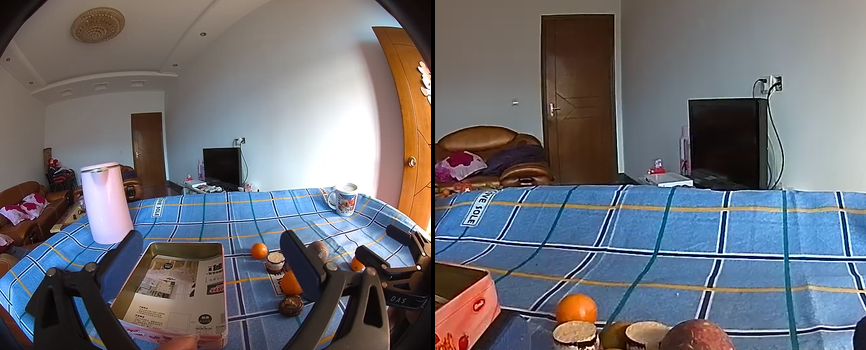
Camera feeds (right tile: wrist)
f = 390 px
**Question:** If I'm looking through this camera, how far away is point (447, 97) in meters? Roughly is fine.
**Answer:** 4.0 metres

**Question:** Give me the range from the camera to point (623, 58). [meters] Roughly is fine.
**Answer:** 4.5 metres

**Question:** point (593, 84) further than 10 metres from cam
**Answer:** nope

